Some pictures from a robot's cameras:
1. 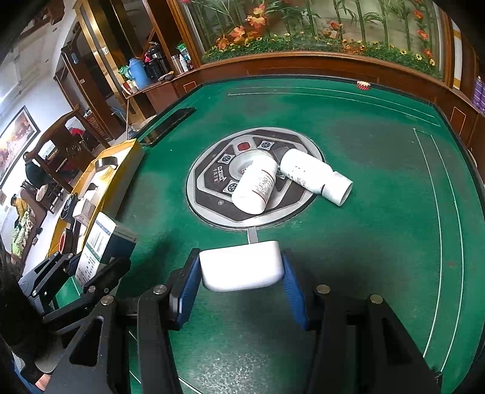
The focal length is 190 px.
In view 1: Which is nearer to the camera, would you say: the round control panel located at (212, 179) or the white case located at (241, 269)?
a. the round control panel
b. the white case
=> b
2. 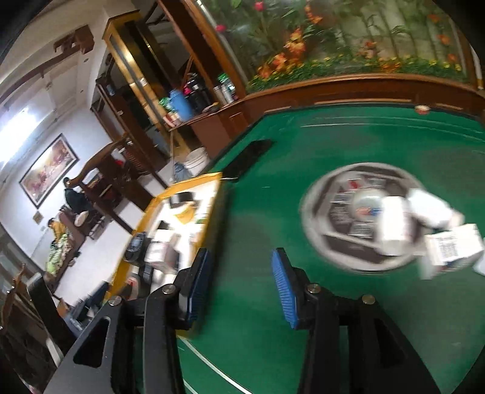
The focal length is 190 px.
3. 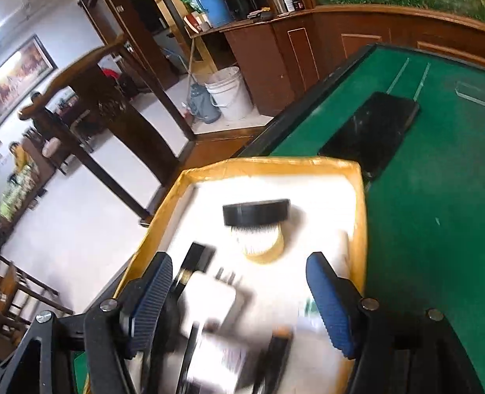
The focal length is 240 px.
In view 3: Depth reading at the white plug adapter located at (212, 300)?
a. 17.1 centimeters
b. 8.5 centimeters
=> a
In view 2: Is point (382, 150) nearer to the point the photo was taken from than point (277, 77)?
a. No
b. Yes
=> b
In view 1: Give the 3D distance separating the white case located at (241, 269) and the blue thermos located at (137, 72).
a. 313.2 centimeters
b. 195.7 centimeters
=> b
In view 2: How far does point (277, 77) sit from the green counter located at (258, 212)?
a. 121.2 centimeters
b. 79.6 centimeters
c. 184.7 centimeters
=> a
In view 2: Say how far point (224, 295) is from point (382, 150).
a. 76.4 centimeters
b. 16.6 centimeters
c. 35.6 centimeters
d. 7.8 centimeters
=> c
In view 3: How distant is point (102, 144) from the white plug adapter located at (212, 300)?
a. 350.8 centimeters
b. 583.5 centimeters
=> a
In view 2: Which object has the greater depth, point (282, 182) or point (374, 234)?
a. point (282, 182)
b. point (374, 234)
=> a
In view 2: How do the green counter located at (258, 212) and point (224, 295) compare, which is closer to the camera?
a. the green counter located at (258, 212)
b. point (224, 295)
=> b
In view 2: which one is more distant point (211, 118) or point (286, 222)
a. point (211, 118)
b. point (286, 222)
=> a
